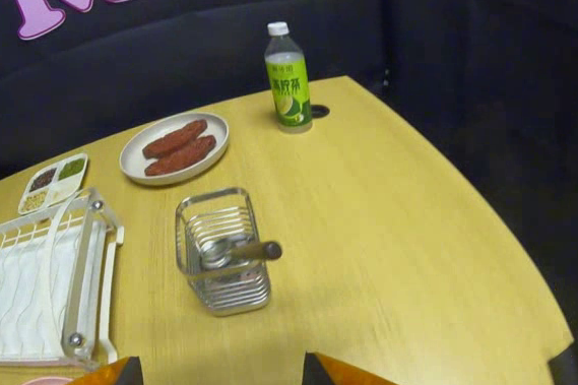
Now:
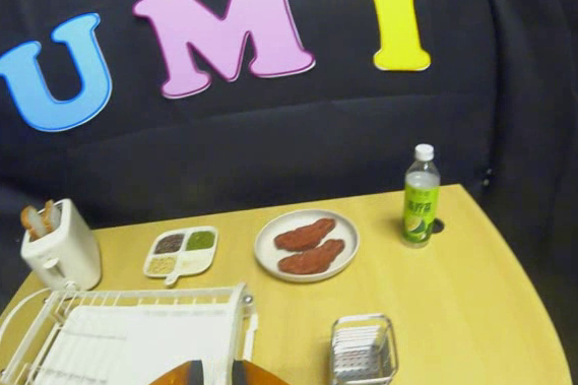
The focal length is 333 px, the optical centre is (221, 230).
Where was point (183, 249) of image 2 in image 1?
[54, 181]
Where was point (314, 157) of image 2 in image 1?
[181, 71]
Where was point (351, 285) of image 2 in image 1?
[225, 179]
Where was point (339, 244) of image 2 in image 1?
[209, 140]
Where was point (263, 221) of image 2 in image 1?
[131, 136]
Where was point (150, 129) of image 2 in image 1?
[12, 74]
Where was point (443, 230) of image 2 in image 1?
[328, 114]
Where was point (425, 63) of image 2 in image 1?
out of view
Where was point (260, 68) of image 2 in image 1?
out of view
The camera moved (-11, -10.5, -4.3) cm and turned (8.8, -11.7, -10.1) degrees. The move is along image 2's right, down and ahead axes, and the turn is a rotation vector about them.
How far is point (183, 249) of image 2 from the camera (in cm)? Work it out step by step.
Match in image 1: (54, 181)
Lens distortion: too large to triangulate
Estimated depth: about 72.5 cm
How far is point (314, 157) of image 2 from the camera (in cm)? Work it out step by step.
Match in image 1: (181, 71)
Lens distortion: too large to triangulate
Estimated depth: about 78.5 cm
